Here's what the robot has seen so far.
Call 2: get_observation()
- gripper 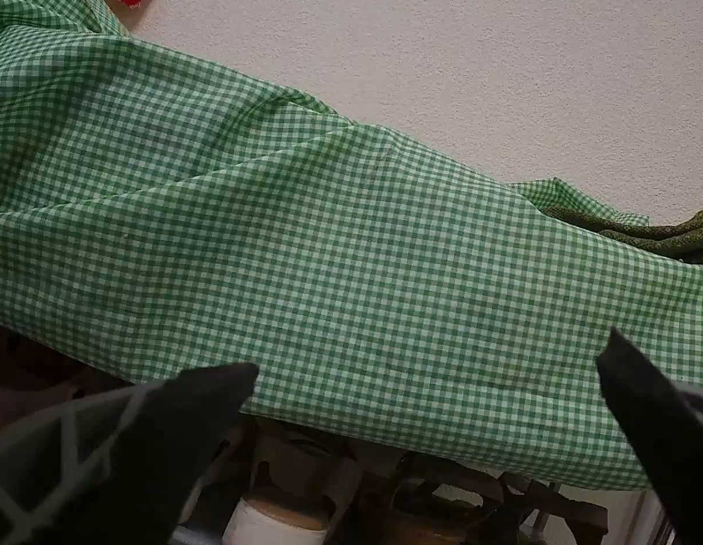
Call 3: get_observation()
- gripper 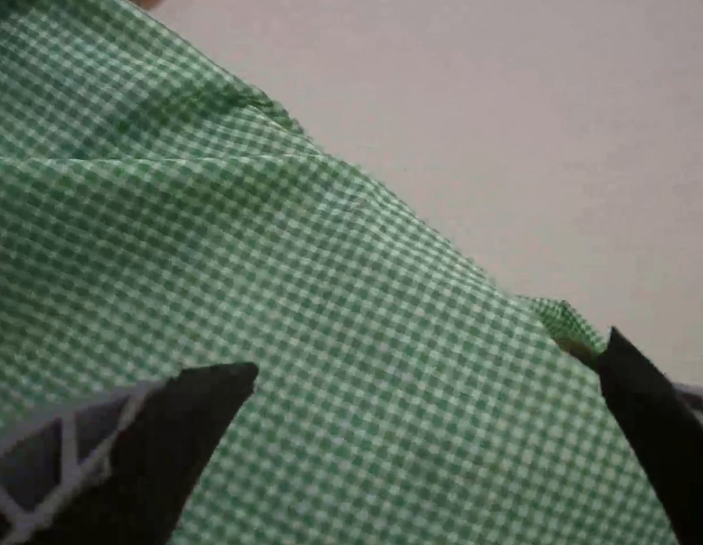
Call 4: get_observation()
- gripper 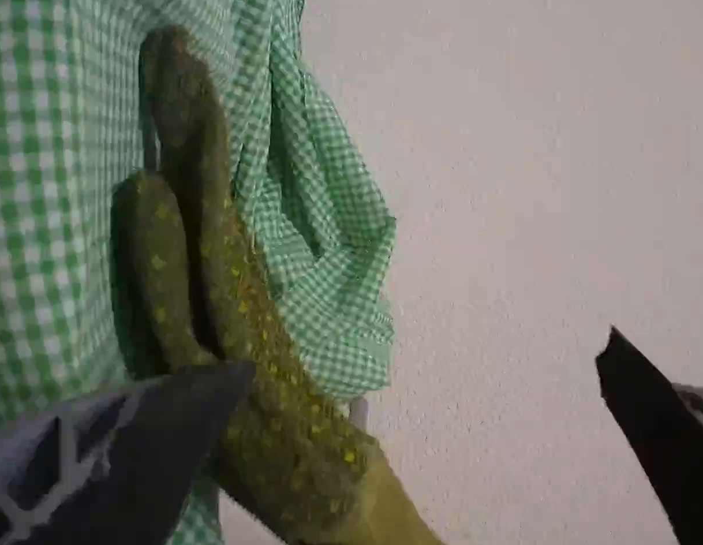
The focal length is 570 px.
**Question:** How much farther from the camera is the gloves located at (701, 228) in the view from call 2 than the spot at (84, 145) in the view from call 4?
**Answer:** 0.216 metres.

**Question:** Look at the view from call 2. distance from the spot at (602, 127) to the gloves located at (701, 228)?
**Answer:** 0.353 metres.

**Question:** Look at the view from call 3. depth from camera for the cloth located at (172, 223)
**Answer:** 0.229 metres.

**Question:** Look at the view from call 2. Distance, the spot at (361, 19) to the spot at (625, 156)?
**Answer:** 0.380 metres.

